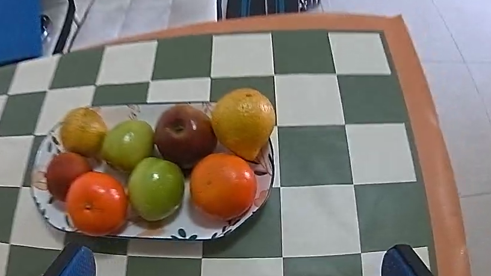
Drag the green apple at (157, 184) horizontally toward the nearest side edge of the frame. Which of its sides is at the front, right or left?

Left

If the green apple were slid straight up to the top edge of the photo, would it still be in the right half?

No

